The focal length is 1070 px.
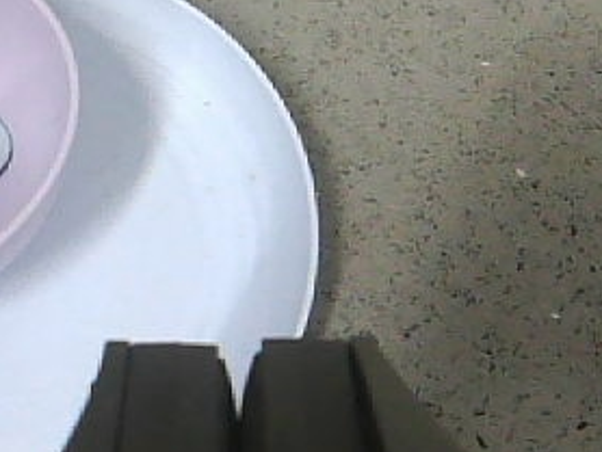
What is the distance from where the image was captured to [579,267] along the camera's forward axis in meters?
0.382

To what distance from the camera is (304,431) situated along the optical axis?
0.102 meters

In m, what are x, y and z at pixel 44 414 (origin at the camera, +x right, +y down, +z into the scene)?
(-0.078, 0.057, 0.331)

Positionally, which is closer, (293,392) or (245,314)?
(293,392)

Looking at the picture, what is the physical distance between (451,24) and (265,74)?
79 millimetres

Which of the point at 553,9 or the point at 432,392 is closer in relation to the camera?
the point at 432,392

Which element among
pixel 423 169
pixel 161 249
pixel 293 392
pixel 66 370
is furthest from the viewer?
pixel 423 169

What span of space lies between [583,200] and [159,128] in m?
0.154

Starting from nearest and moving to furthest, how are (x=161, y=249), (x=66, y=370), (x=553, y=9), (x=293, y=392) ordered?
(x=293, y=392)
(x=66, y=370)
(x=161, y=249)
(x=553, y=9)

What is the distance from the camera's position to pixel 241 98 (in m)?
0.376

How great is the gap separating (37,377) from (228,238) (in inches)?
3.02

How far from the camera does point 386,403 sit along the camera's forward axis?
103 millimetres

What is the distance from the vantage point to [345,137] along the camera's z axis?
1.301 ft

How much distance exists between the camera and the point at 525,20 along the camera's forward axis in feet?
1.417

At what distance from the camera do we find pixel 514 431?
35.2cm

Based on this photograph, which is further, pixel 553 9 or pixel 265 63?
pixel 553 9

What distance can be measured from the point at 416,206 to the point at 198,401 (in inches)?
11.30

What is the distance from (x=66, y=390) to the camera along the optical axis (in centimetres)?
33.6

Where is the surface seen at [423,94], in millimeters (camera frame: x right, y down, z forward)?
(47, -50, 410)

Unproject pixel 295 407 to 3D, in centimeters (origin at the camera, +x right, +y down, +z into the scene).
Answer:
(-0.1, 1.7, 10.6)

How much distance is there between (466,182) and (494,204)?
0.013 m

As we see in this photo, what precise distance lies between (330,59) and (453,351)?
4.83 inches

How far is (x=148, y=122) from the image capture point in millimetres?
381
